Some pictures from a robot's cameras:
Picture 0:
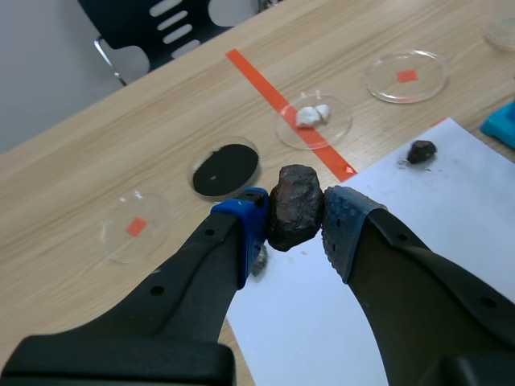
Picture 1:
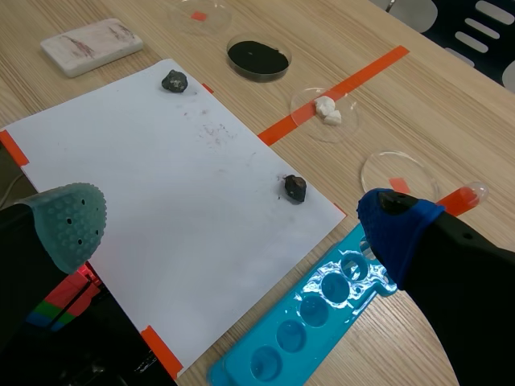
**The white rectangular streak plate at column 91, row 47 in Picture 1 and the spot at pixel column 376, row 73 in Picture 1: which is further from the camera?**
the spot at pixel column 376, row 73 in Picture 1

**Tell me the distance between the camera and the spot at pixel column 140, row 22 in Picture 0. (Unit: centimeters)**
96.6 centimetres

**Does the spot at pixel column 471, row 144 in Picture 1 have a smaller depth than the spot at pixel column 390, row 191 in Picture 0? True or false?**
false

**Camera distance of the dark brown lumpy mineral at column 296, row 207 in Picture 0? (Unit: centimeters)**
13.5 centimetres

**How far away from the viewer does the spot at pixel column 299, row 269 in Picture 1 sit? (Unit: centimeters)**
29.2 centimetres

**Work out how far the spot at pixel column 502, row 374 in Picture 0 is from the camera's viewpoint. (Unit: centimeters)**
4.7 centimetres

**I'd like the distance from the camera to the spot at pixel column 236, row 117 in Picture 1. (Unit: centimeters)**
37.5 centimetres

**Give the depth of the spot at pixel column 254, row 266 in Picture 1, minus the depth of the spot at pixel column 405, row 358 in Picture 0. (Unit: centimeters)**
19.5 centimetres

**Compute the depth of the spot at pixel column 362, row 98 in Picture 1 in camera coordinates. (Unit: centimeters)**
42.5 centimetres

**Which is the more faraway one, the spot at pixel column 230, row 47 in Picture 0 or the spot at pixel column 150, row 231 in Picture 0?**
the spot at pixel column 230, row 47 in Picture 0

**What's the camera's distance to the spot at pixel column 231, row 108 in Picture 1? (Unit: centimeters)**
38.0 centimetres

